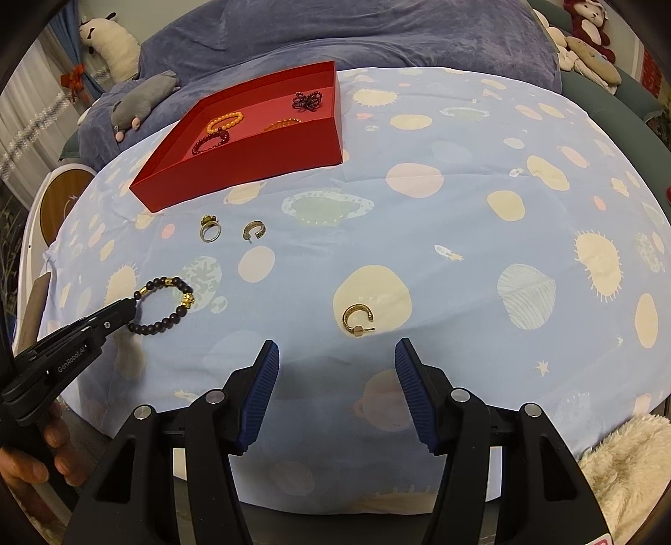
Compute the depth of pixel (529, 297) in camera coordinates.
13.1 centimeters
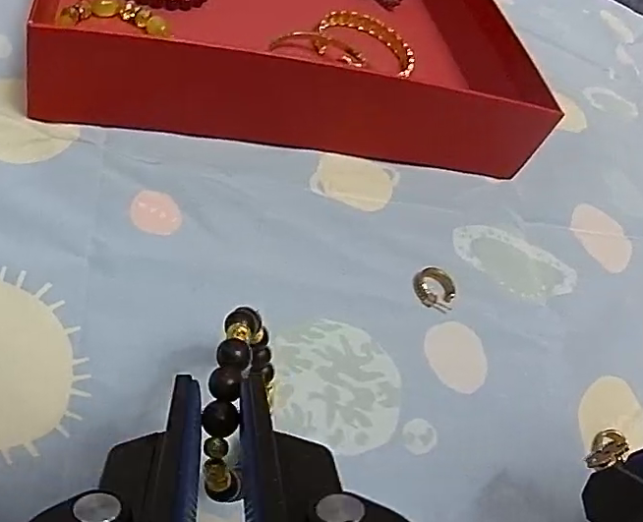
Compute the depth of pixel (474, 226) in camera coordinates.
27.8 centimeters
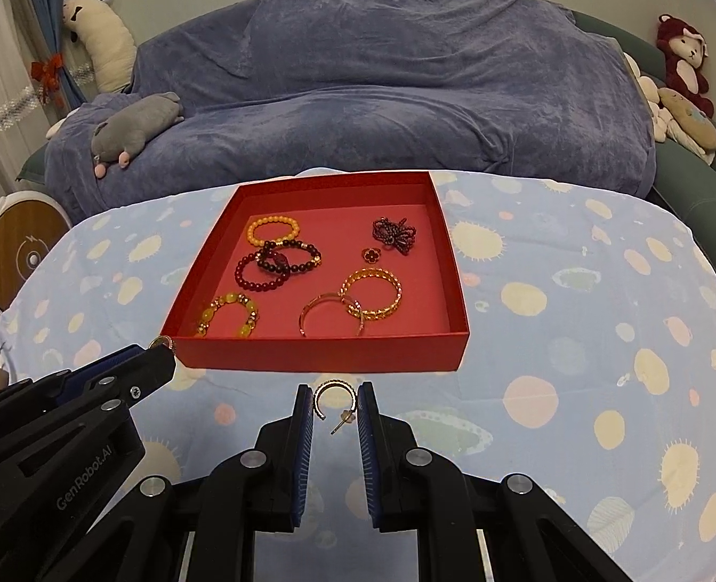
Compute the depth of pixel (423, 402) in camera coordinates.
23.1 centimeters
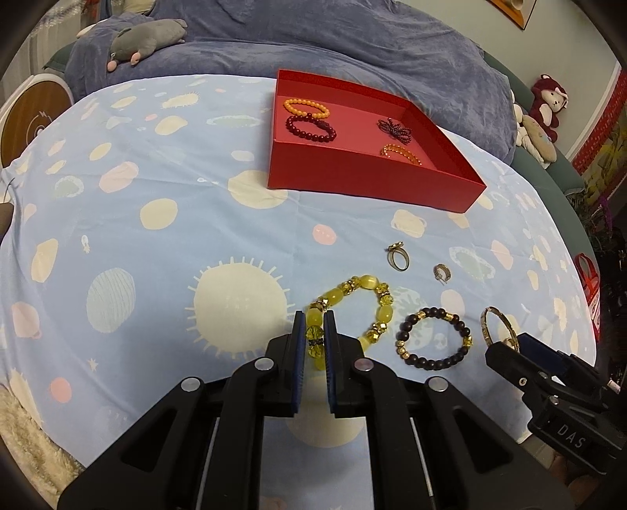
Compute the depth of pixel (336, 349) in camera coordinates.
8.6 centimeters
